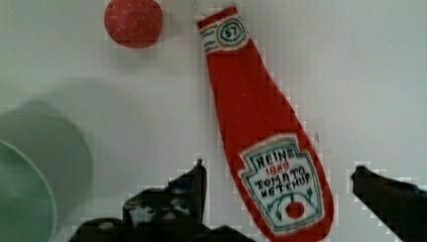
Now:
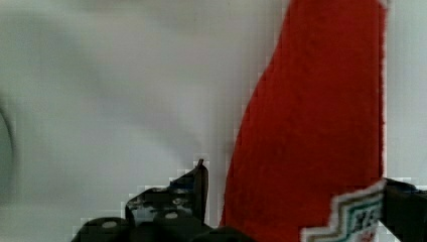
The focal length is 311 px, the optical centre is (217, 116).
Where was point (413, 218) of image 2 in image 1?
on the gripper
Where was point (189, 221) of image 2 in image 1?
on the gripper
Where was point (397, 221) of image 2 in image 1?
on the gripper
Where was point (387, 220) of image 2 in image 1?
on the gripper
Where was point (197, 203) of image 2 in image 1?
on the gripper
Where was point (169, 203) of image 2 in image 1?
on the gripper
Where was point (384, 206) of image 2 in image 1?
on the gripper
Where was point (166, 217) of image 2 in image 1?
on the gripper
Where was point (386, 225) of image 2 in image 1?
on the gripper
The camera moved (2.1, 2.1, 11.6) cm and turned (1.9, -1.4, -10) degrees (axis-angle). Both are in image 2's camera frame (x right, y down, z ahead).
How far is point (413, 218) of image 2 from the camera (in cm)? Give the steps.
In image 1: it moves with the camera, so can't triangulate
Estimated depth: about 12.4 cm
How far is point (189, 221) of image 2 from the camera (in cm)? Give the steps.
In image 1: it moves with the camera, so can't triangulate
Estimated depth: about 9.8 cm
